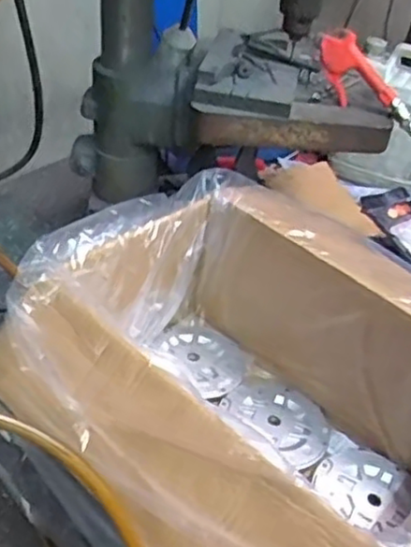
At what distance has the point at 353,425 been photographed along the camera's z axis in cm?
83.8

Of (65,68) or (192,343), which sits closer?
(192,343)

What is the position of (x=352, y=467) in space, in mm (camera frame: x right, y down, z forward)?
(171, 224, 791)

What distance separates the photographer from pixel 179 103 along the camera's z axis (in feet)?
2.853

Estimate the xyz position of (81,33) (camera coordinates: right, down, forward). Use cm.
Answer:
(-26.6, -51.8, 144.9)

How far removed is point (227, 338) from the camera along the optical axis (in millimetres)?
938

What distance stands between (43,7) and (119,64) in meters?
0.607

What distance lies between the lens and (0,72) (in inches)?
47.97

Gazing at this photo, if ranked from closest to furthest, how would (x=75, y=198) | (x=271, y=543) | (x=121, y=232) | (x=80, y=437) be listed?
(x=271, y=543) < (x=80, y=437) < (x=121, y=232) < (x=75, y=198)

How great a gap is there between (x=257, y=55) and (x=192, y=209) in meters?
0.257

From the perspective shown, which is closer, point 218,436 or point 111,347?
point 218,436

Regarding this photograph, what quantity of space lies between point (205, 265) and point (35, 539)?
382 millimetres

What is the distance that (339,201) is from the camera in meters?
1.111

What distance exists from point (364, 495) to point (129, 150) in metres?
0.568

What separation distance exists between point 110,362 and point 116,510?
0.613ft

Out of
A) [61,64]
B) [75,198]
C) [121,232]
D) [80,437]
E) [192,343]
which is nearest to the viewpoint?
[80,437]

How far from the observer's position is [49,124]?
163.5cm

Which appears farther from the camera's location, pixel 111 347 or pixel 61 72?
pixel 61 72

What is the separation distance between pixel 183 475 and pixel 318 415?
32.9 centimetres

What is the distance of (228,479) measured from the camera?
21.92 inches

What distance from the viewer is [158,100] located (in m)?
0.926

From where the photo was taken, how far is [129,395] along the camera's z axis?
614 millimetres

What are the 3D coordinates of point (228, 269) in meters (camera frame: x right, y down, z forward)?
(0.031, -0.005, 0.896)
